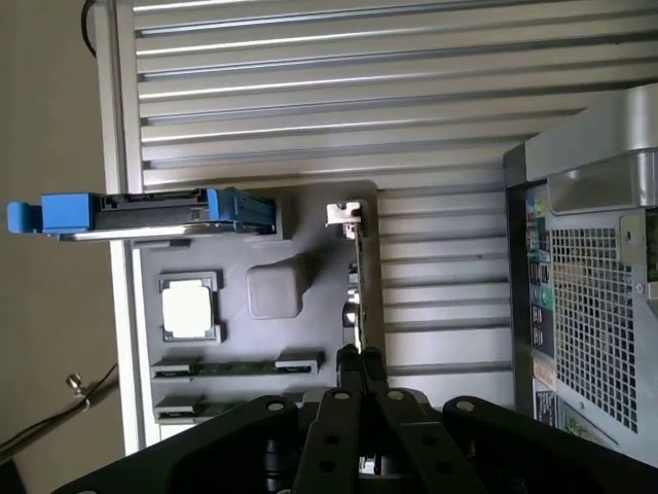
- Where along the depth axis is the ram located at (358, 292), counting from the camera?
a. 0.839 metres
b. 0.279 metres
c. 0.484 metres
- b
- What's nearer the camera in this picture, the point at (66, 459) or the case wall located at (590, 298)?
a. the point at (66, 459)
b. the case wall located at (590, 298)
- b
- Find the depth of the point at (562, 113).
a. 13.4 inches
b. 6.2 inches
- a
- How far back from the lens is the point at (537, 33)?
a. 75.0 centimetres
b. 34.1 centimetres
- b
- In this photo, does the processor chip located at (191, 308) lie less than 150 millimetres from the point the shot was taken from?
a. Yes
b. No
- b
